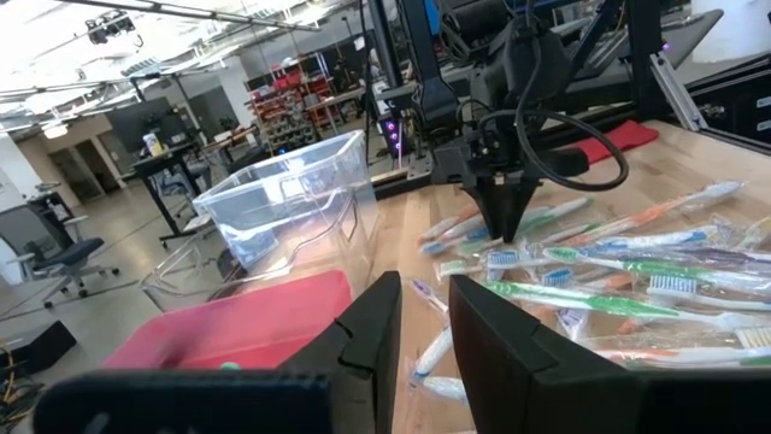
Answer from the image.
> Along the gripper's pointing direction, how far is the fingertip plane from the green-bristled toothbrush located at 748,283? Use a full sentence.
The green-bristled toothbrush located at 748,283 lies ahead of the gripper tips, along the gripper axis, by 0.113 metres.
> Which way is the green-bristled toothbrush located at 748,283 from the gripper, left or right? Use a full sentence.
In the photo, the green-bristled toothbrush located at 748,283 is found to the right of the gripper.
